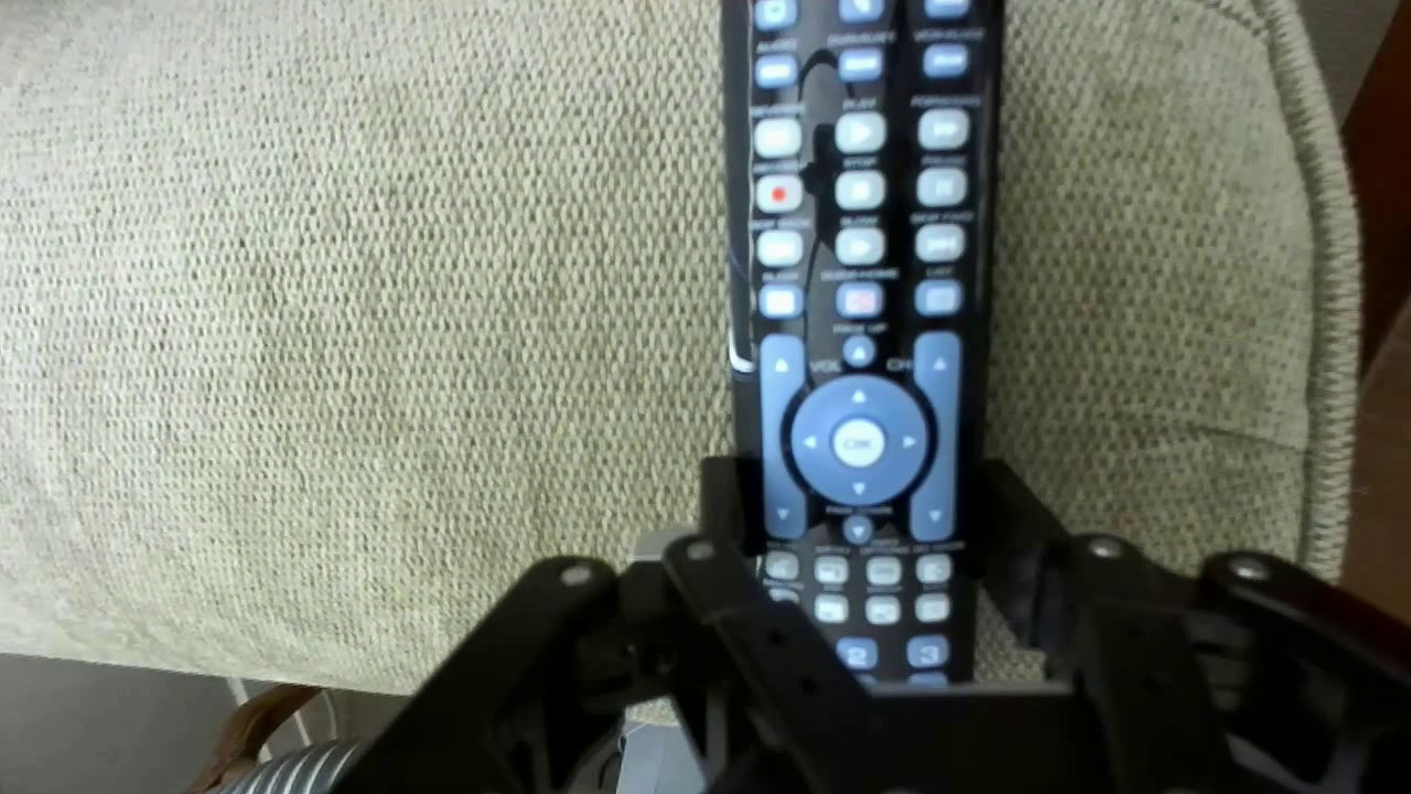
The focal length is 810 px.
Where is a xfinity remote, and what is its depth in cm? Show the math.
Position in the image: (860, 75)
Edges: (730, 342), (987, 342)
Span in pixels = 987 − 730 = 257 px
Physical span ≈ 4.9 cm
Depth = focal length × physical span ÷ span in pixels = 810 × 4.9 ÷ 257 = 15.4 cm
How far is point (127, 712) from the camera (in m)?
1.064
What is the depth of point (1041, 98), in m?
0.178
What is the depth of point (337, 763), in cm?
53.1
